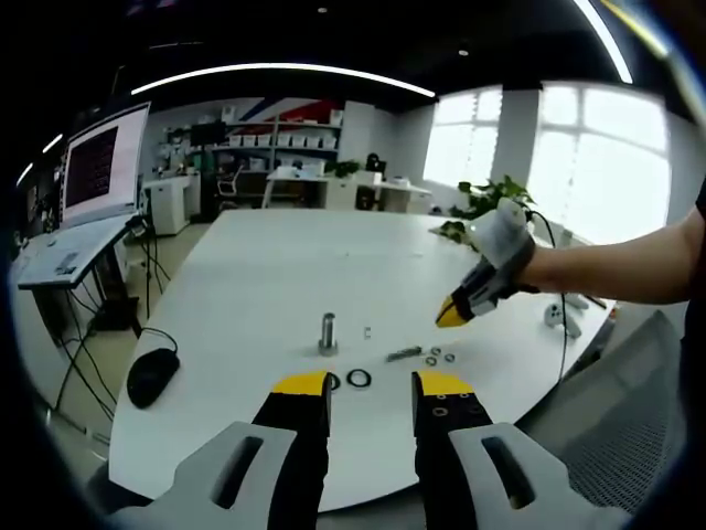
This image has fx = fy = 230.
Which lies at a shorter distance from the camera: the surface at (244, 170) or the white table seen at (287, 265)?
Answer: Going with the white table seen at (287, 265).
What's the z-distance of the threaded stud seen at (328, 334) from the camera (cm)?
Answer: 33.2 centimeters from the camera.
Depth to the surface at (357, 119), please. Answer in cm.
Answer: About 472.5 centimeters from the camera.
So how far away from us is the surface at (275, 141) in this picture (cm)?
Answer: Its depth is about 427.2 centimeters.
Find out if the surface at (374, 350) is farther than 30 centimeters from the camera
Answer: yep
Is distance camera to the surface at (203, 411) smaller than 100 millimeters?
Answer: nope
